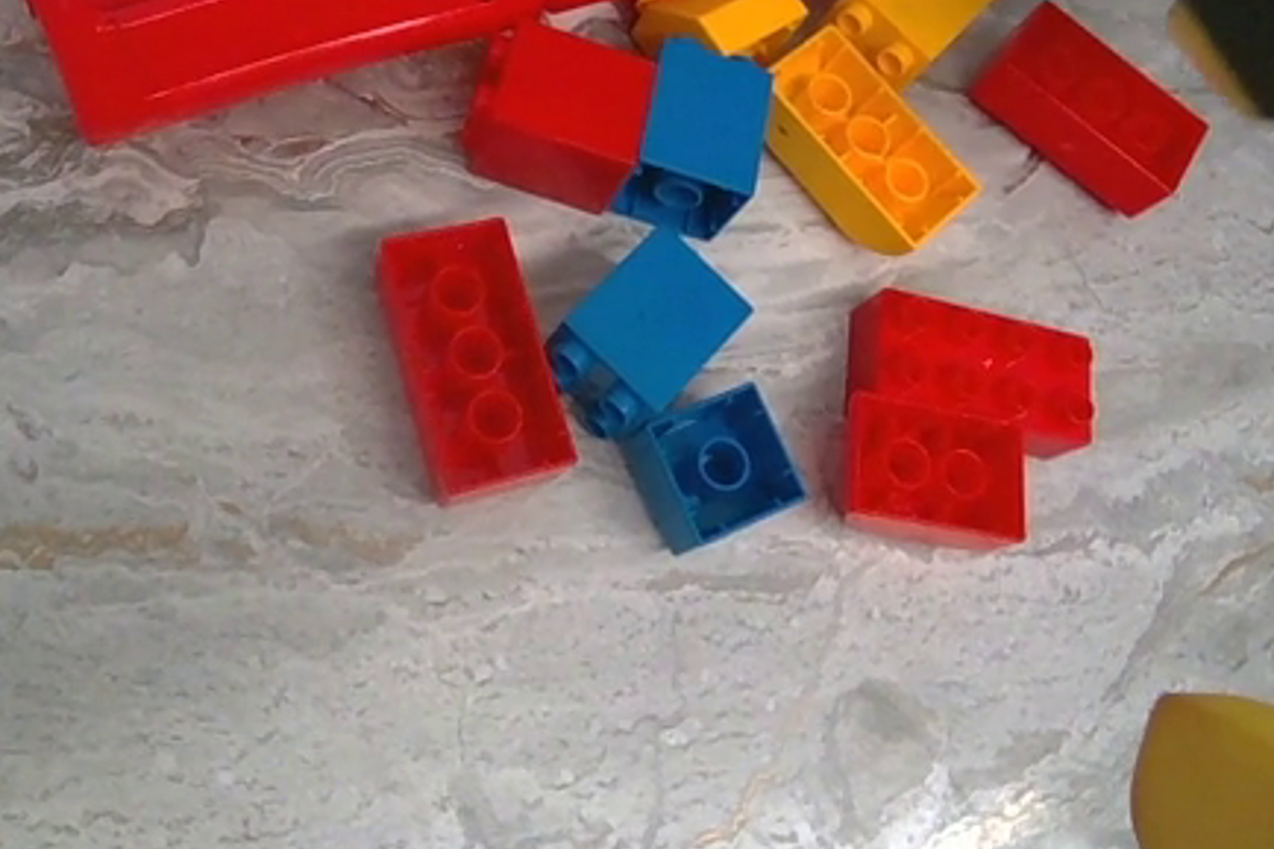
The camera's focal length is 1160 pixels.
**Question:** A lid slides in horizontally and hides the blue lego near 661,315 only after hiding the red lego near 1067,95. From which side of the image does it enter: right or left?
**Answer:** right

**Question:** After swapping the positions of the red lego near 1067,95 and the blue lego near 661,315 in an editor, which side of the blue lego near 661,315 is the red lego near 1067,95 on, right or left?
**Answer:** left

